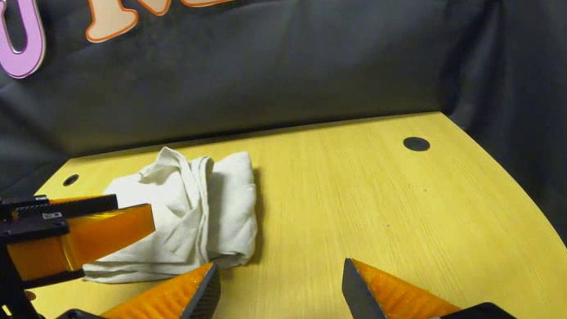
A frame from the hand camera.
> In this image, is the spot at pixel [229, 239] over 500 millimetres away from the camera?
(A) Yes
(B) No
B
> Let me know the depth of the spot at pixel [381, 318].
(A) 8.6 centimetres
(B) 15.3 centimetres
A
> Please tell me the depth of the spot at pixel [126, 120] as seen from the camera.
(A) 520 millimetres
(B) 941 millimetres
A
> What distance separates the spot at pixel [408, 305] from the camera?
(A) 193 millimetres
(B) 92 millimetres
B
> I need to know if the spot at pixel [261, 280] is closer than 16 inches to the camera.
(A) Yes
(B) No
A
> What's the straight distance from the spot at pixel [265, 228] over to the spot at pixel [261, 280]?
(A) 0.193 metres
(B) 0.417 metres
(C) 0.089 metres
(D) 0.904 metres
C
